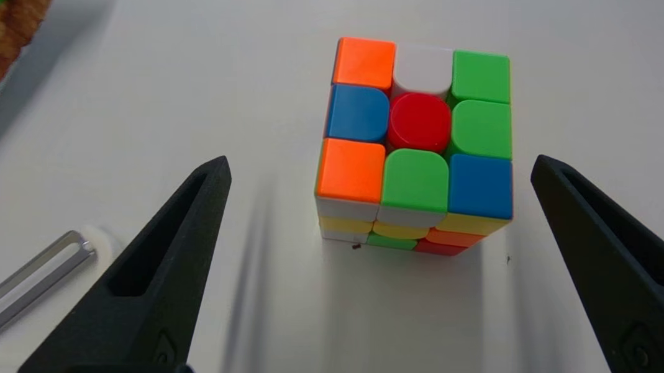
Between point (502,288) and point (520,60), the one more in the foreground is point (502,288).
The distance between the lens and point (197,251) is 9 cm.
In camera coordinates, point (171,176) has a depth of 18 cm.
